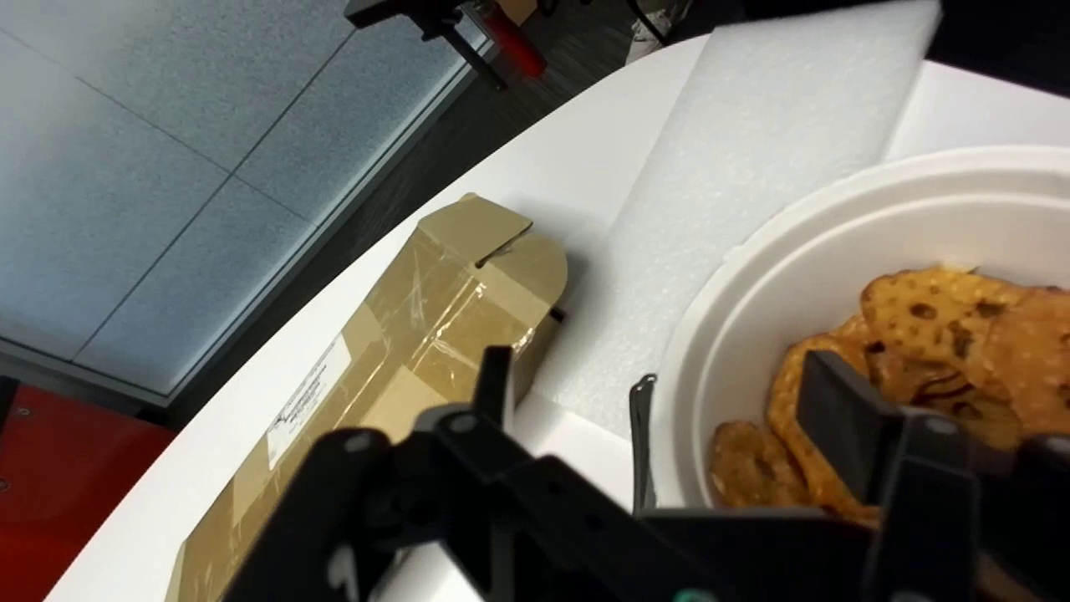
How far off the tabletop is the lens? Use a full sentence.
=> The camera is 20.6 centimetres above the tabletop.
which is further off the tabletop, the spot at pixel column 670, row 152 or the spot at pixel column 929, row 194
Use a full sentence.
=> The one that's higher is the spot at pixel column 929, row 194.
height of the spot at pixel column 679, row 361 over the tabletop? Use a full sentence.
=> The spot at pixel column 679, row 361 is 4.3 centimetres above the tabletop.
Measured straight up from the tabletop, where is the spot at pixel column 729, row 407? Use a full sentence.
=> Relative to the tabletop, the height of the spot at pixel column 729, row 407 is 2.0 centimetres.
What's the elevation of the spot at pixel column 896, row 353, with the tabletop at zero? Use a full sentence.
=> The spot at pixel column 896, row 353 is 1.8 centimetres above the tabletop.
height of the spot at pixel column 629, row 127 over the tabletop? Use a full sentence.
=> The spot at pixel column 629, row 127 is 0.0 centimetres above the tabletop.
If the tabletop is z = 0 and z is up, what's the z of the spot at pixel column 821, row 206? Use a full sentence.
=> Relative to the tabletop, the height of the spot at pixel column 821, row 206 is 4.2 centimetres.
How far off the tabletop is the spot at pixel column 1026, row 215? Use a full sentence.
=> Relative to the tabletop, the height of the spot at pixel column 1026, row 215 is 2.8 centimetres.
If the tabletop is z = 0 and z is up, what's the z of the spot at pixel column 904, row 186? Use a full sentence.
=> Measured up from the tabletop, the spot at pixel column 904, row 186 is at 3.9 centimetres.
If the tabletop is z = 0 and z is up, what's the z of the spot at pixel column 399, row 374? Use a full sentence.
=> Relative to the tabletop, the height of the spot at pixel column 399, row 374 is 5.7 centimetres.
